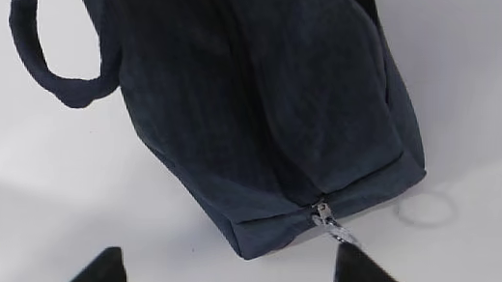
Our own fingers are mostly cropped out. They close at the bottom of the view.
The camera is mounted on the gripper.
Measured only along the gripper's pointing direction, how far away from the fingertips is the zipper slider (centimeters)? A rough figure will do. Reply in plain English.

Around 12 centimeters to go.

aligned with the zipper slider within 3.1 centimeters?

No

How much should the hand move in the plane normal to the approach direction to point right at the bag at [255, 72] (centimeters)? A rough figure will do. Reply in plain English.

The gripper should go 1 centimeter to the right and 4 centimeters up.

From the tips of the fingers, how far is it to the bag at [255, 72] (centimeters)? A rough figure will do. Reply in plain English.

9 centimeters.

